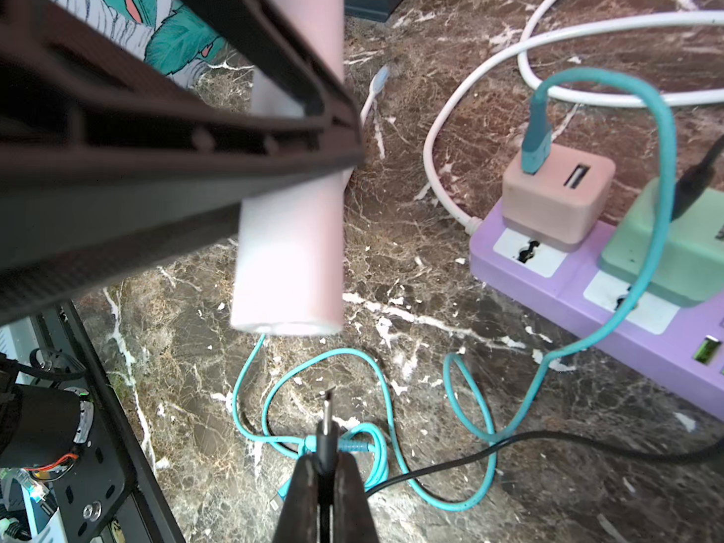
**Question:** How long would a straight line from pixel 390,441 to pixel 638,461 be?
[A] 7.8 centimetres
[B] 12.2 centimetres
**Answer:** B

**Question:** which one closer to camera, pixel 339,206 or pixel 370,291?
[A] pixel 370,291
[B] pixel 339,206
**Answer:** B

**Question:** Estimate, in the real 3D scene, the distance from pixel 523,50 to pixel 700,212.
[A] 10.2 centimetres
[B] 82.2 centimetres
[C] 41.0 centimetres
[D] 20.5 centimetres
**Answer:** D

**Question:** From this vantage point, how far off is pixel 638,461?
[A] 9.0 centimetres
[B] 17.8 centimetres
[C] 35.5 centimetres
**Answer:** B

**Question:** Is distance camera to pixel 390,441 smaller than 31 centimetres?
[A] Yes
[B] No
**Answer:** A

